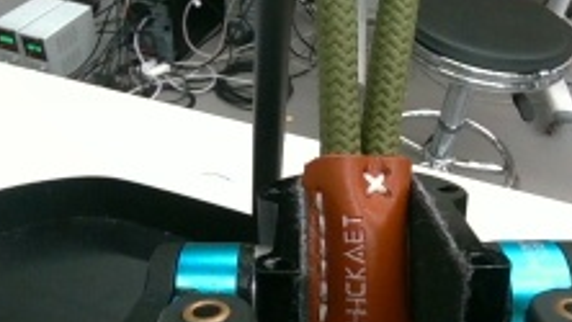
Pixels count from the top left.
camera depth of point [416, 230]	9.1 cm
range to point [119, 63]	160.5 cm
point [421, 37] camera depth	94.7 cm
greater camera distance (point [14, 312], point [114, 68])	point [114, 68]
farther item, point [506, 124] vs point [328, 3]	point [506, 124]
